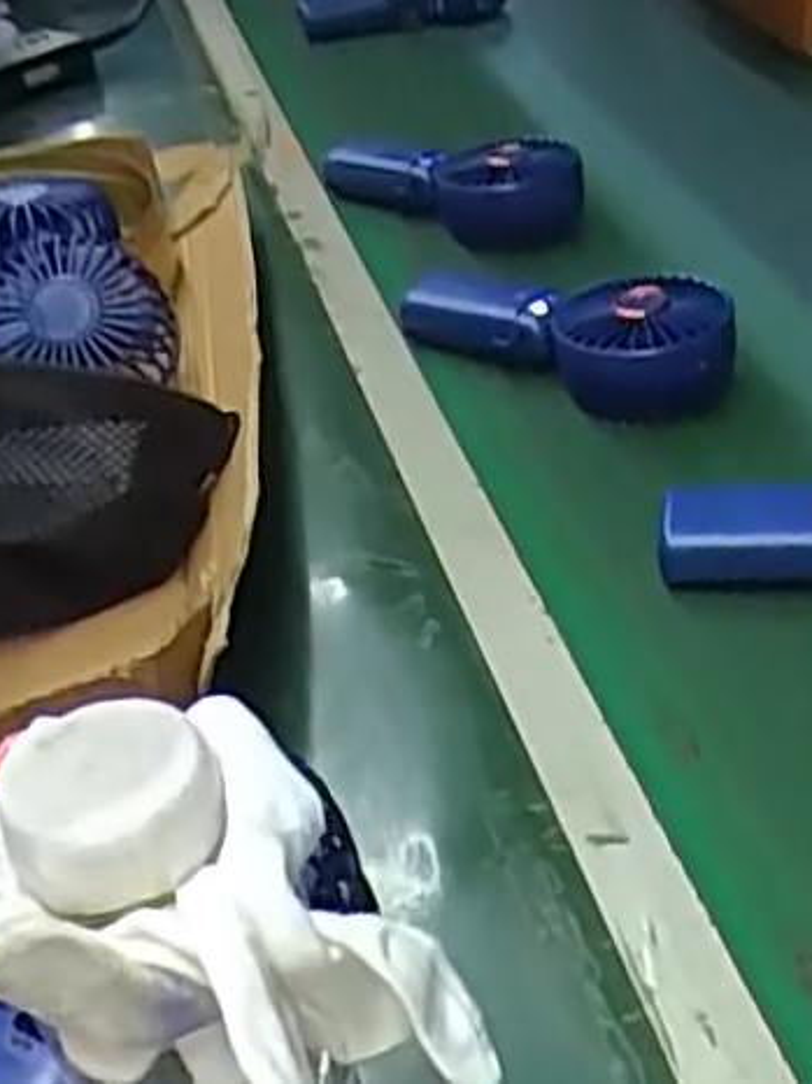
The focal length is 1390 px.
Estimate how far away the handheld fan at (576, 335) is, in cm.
72.1
